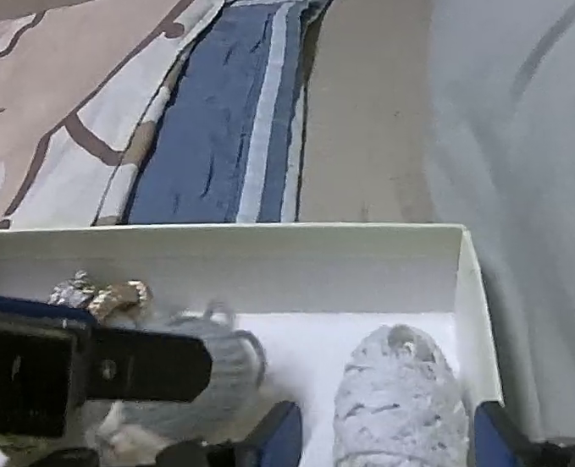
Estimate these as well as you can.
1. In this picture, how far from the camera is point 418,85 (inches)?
16.4
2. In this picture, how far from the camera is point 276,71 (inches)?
16.5
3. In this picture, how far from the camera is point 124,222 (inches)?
12.9
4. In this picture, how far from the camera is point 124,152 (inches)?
14.4
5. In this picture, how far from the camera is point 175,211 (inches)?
13.1
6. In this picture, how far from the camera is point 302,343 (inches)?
10.4
